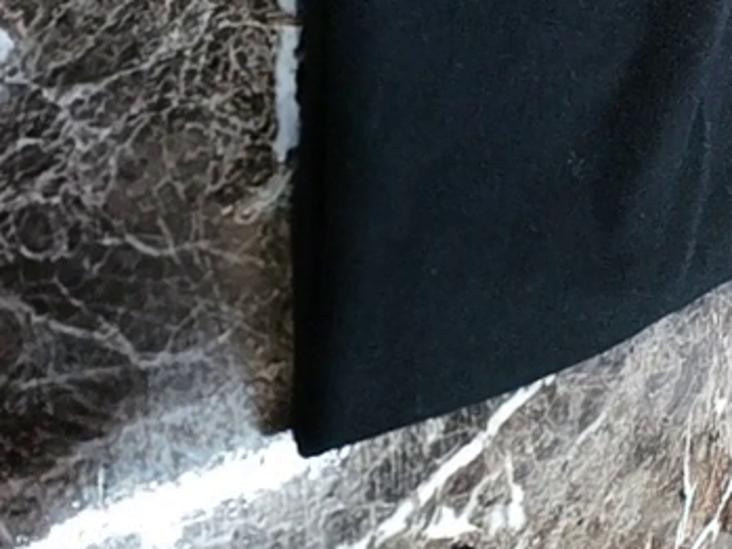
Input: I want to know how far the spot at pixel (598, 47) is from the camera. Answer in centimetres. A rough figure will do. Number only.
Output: 18
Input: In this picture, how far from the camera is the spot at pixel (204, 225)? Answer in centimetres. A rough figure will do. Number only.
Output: 12
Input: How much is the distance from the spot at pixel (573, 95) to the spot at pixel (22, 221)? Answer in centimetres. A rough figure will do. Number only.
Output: 13
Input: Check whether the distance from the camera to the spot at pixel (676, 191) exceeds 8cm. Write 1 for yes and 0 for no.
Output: 1
